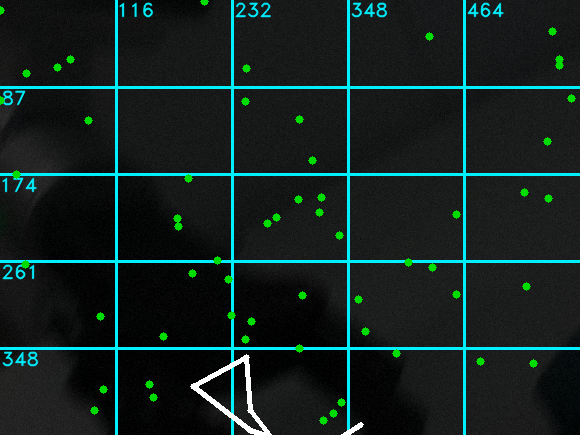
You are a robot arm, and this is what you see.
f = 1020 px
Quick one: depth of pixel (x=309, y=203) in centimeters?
Somewhere near 83.3 centimetres.

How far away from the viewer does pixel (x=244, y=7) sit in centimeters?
Around 82.4 centimetres.

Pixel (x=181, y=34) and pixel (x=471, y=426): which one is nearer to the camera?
Going with pixel (x=471, y=426).

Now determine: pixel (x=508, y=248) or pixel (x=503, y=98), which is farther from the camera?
Pixel (x=503, y=98) sits farther back.

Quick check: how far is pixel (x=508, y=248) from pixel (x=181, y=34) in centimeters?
They're about 35.7 centimetres apart.

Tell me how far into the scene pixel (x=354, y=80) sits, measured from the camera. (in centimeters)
Depth: 86.3 centimetres.

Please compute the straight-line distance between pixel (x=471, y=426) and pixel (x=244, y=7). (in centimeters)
Close to 48.2 centimetres.

